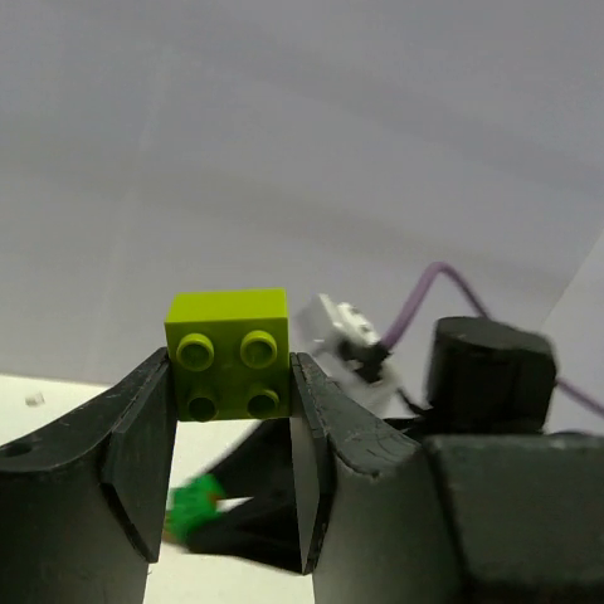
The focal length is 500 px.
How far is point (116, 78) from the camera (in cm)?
58.0
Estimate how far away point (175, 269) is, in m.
0.720
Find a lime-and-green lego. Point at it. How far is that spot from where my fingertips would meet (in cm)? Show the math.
Where the fingertips would meet: at (234, 362), depth ~ 14.9 cm
Lime-and-green lego: at (227, 336), depth ~ 12.5 cm
Ahead = object depth - fingertip depth = 12.5 - 14.9 = -2.4 cm
Right of the fingertips ~ -0.1 cm
Down from the fingertips ~ -0.9 cm
Distance = sqrt(ahead**2 + right**2 + down**2) = sqrt((-2.4)**2 + (-0.1)**2 + (-0.9)**2) = 2.6 cm
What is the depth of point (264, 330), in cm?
12.4
